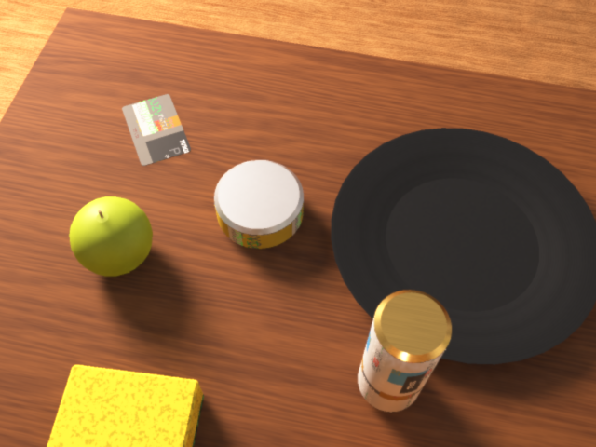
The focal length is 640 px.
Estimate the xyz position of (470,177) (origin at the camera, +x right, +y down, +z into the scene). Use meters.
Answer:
(0.177, -0.047, 0.651)

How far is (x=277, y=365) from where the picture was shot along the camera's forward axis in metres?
0.554

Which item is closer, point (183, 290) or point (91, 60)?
point (183, 290)

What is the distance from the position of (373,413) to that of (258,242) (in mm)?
185

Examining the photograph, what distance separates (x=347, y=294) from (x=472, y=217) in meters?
0.150

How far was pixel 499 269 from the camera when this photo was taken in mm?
598

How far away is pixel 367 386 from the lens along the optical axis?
1.668 feet

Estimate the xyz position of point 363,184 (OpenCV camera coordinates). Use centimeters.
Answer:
(6.5, -3.8, 63.4)

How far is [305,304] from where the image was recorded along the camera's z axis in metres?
0.583

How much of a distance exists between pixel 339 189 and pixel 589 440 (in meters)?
0.317

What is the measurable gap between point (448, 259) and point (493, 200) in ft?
0.279

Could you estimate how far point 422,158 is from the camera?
2.148 feet

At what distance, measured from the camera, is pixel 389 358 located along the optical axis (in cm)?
43.0

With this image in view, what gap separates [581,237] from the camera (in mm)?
604

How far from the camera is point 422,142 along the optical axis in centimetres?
66.0

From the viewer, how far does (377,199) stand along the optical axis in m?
0.631

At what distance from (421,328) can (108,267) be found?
0.921 feet

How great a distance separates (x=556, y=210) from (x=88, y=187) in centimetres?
46.7

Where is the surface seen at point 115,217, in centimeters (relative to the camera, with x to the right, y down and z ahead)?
(-15.8, -0.5, 55.3)
